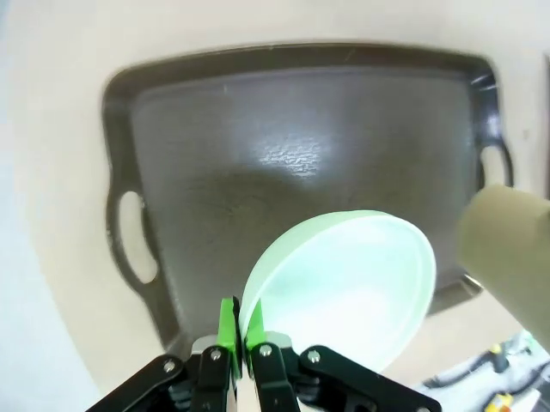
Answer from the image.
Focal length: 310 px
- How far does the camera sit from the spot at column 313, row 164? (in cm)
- Around 27.6 cm.
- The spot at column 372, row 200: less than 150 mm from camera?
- No.
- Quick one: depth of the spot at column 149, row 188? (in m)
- It's about 0.264 m away.
